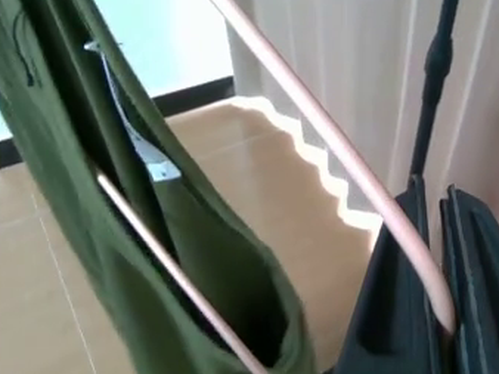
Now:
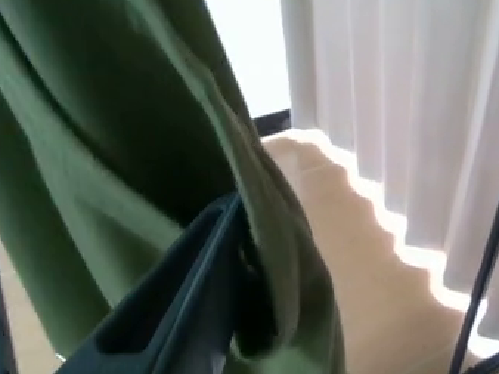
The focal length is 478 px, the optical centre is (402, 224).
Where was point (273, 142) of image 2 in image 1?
[216, 110]
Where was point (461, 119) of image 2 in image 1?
[391, 90]
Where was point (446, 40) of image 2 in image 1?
[372, 16]
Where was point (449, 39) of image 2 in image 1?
[374, 14]
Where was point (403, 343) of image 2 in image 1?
[346, 300]
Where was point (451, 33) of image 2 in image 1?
[375, 9]
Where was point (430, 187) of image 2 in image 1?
[367, 153]
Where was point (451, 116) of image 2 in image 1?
[381, 87]
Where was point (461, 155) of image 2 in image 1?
[393, 124]
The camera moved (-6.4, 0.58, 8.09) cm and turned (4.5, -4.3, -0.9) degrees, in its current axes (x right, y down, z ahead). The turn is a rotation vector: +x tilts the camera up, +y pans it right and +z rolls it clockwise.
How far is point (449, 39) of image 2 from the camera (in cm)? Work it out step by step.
Match in image 1: (374, 14)
Lens distortion: small
Corrected for the turn = (374, 14) rotated by (-4.5, 4.3, 0.9) degrees = (413, 58)
Parallax in x = 413 - 449 = -36 px
Pixels from centre = 413 - 402 = 11 px
Depth = (focal length · move right - pixels from centre · move ahead) / parallax = (478 · (-6.4) - 11 · 8.09) / (-36) = (-3059.2 - 88.99) / (-36) = -3148.19 / (-36) = 87.4 cm
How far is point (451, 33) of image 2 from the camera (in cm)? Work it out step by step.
Match in image 1: (375, 9)
Lens distortion: small
Corrected for the turn = (375, 9) rotated by (-4.5, 4.3, 0.9) degrees = (414, 53)
Parallax in x = 414 - 451 = -37 px
Pixels from centre = 414 - 402 = 12 px
Depth = (focal length · move right - pixels from centre · move ahead) / parallax = (478 · (-6.4) - 12 · 8.09) / (-37) = (-3059.2 - 97.08) / (-37) = -3156.28 / (-37) = 85.3 cm
